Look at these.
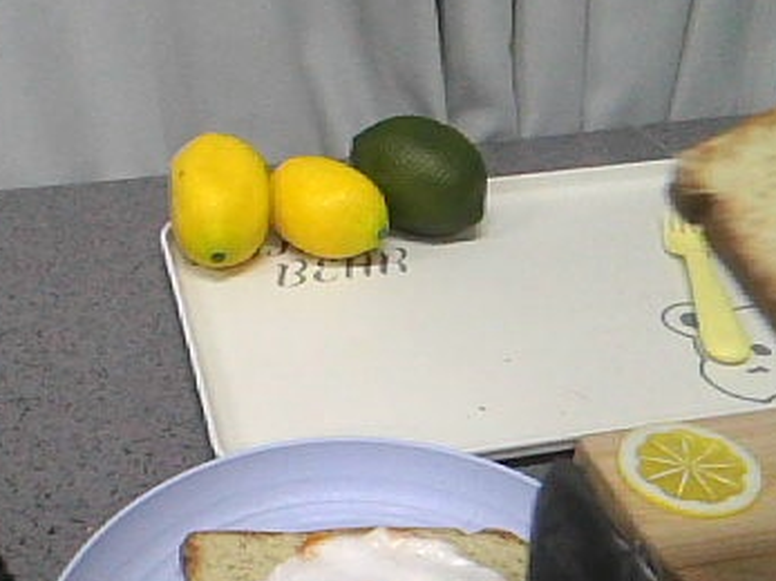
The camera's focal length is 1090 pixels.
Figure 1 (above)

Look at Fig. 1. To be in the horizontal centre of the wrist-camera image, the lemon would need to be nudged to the right.
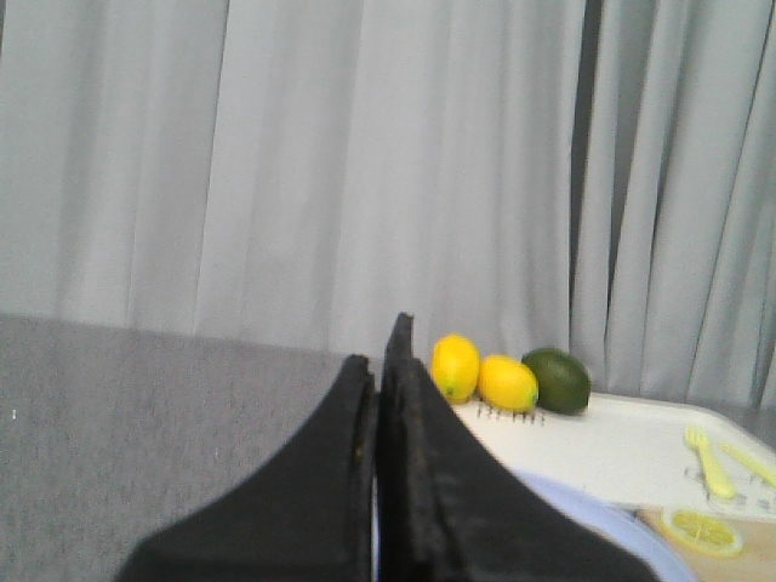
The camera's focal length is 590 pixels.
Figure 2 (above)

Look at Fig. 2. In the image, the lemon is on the right.
